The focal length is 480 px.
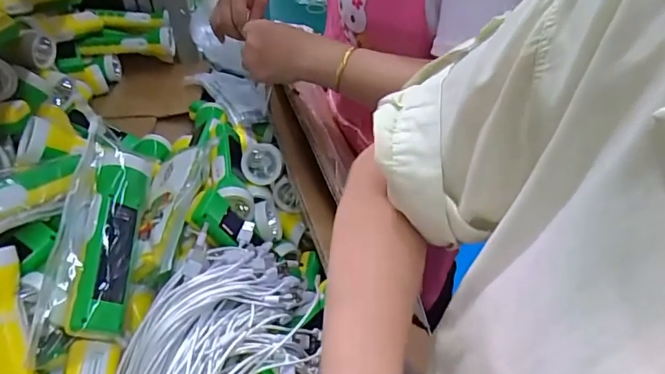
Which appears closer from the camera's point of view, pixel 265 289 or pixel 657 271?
pixel 657 271

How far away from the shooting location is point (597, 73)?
0.204 meters

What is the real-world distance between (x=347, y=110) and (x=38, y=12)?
57.9 centimetres

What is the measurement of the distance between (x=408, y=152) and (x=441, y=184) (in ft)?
0.093

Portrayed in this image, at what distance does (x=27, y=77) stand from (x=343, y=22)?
15.94 inches

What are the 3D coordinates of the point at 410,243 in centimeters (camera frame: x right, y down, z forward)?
(5.3, 3.8, 32.9)

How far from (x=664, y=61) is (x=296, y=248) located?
0.484 metres

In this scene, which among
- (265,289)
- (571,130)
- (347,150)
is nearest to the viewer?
(571,130)

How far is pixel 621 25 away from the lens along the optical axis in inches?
7.70

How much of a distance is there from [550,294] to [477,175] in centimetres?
7.7

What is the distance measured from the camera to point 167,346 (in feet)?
1.323

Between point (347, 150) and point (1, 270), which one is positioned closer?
point (1, 270)

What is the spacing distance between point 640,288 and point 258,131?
2.036ft

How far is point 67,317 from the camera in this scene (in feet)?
1.315

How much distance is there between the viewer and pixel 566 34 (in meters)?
0.219

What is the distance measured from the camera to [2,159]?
0.528m

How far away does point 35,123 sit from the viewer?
506mm

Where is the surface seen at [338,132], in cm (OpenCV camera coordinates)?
(0.9, -8.5, 74.7)

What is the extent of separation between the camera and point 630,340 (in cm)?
19.1

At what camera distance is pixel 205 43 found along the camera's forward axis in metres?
0.926

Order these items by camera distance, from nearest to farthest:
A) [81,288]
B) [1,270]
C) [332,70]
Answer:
[1,270], [81,288], [332,70]

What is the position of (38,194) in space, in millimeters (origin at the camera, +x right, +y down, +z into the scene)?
(-262, 6, 430)
